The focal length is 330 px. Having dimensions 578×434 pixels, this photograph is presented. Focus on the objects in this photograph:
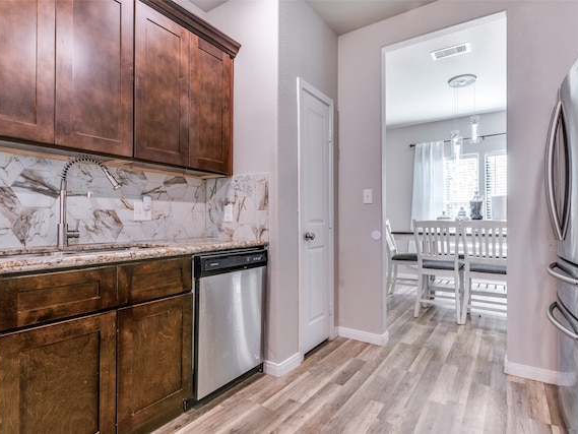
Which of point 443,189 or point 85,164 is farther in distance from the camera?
point 443,189

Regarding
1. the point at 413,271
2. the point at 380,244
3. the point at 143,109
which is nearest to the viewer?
the point at 143,109

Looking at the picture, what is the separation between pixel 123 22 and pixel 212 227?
4.81ft

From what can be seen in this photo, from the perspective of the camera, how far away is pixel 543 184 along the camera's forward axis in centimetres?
219

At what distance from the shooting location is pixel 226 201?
8.32ft

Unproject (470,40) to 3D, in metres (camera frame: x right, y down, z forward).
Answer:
(1.73, -1.69, 3.18)

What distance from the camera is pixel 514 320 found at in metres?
2.29

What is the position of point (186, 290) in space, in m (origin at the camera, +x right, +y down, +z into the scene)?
(-0.55, 0.39, 1.74)

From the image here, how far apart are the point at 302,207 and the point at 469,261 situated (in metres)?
2.13

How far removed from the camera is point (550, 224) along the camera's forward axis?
2.16m

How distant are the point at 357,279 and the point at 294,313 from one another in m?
0.82

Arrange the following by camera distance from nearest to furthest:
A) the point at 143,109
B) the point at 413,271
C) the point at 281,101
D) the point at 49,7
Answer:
1. the point at 49,7
2. the point at 143,109
3. the point at 281,101
4. the point at 413,271

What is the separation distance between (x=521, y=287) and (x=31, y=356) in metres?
2.75

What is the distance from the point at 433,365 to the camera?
2442 millimetres

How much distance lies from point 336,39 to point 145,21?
1.84m

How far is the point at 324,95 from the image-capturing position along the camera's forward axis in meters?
2.85

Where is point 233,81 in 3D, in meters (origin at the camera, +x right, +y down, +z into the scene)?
(-0.43, -1.03, 2.48)

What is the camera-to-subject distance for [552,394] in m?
2.04

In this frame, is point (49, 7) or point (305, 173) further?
point (305, 173)

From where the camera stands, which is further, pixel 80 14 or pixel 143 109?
pixel 143 109

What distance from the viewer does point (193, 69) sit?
2169mm

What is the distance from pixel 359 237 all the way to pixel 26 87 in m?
2.47

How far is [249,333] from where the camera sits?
6.85 ft
